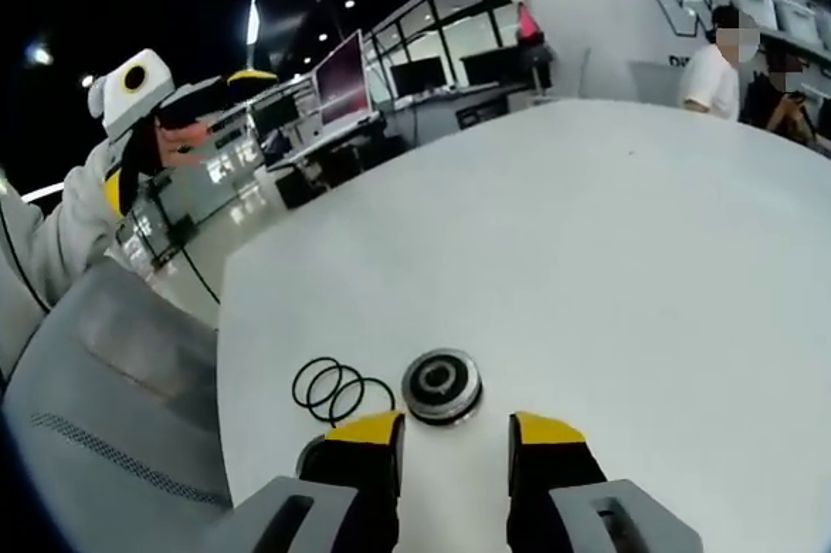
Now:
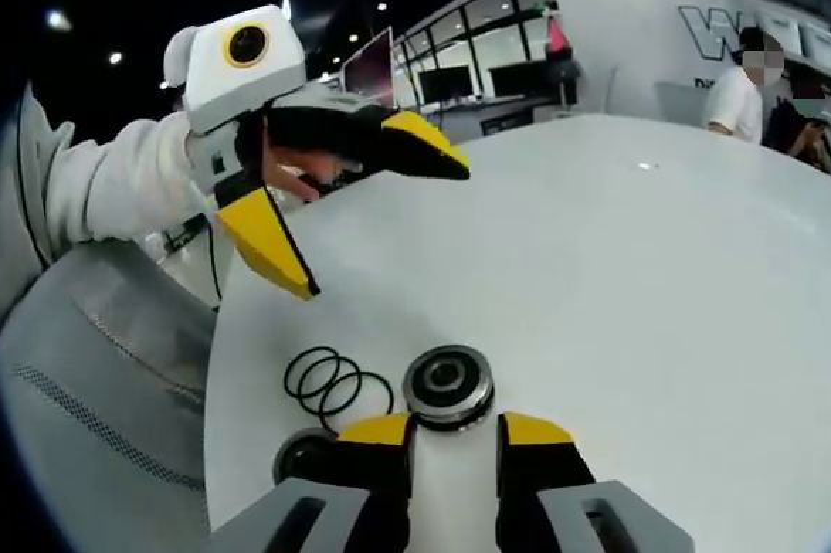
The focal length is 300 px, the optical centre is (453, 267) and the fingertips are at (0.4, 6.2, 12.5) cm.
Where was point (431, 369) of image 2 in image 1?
[425, 372]
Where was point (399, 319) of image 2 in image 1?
[390, 322]
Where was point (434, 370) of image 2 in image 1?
[428, 373]
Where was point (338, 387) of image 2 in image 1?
[343, 394]
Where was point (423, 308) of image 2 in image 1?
[413, 312]
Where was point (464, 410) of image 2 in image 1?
[457, 406]
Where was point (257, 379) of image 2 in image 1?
[266, 392]
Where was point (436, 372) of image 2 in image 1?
[429, 374]
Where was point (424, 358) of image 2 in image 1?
[418, 362]
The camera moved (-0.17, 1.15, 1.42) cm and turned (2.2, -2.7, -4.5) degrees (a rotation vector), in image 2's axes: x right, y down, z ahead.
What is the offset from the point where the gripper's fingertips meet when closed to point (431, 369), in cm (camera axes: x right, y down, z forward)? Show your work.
Match in image 1: (425, 372)
Lens distortion: small
With the camera's turn undone = (425, 372) rotated by (-2.2, 2.7, 4.5) degrees = (430, 383)
Parallax in y = 383 − 369 = 14 px
Pixels from centre = 383 − 267 = 116 px
Depth = (focal length × move down − pixels from centre × move ahead) / parallax = (300 × 1.15 − 116 × 1.42) / 14 = (345 − 164.72) / 14 = 180.28 / 14 = 12.9 cm
Right of the camera ≈ -1.0 cm
Down from the camera ≈ 4.6 cm
From the fingertips = (right, down, depth) − fingertips = (-1.0, 4.6, 12.9) − (0.4, 6.2, 12.5) = (-1.4, -1.6, 0.4) cm
Would closing now pinch that exact spot? maybe
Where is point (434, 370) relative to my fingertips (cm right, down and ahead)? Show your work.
Match in image 1: (428, 373)
Lens distortion: small
With the camera's turn undone = (428, 373) rotated by (-2.2, 2.7, 4.5) degrees = (433, 384)
Parallax in y = 384 − 370 = 14 px
Pixels from centre = 384 − 267 = 117 px
Depth = (focal length × move down − pixels from centre × move ahead) / parallax = (300 × 1.15 − 117 × 1.42) / 14 = (345 − 166.14) / 14 = 178.86 / 14 = 12.8 cm
Right of the camera ≈ -0.8 cm
Down from the camera ≈ 4.6 cm
From the fingertips = (right, down, depth) − fingertips = (-0.8, 4.6, 12.8) − (0.4, 6.2, 12.5) = (-1.2, -1.6, 0.3) cm
Would closing now pinch that exact spot? maybe
